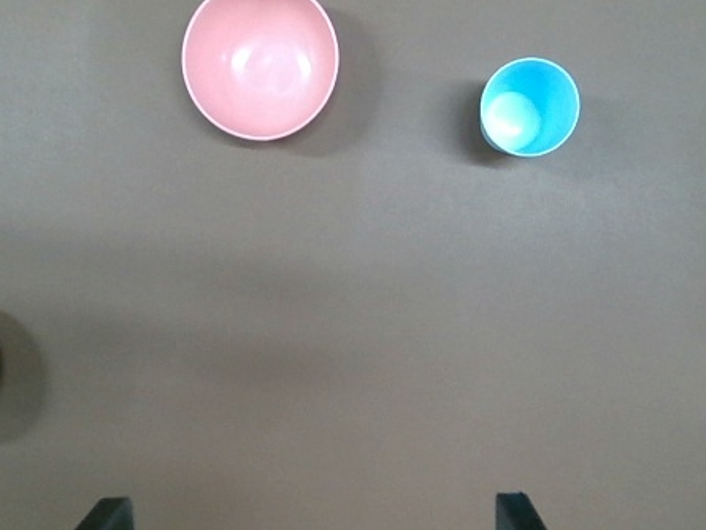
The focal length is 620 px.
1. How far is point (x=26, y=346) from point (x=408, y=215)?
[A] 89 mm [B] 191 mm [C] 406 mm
[C] 406 mm
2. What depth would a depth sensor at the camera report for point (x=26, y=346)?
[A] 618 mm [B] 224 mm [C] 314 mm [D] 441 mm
[A] 618 mm
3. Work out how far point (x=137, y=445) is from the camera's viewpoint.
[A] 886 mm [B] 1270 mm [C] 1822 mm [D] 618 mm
[D] 618 mm
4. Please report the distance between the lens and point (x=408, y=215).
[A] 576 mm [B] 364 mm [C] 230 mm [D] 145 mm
[A] 576 mm
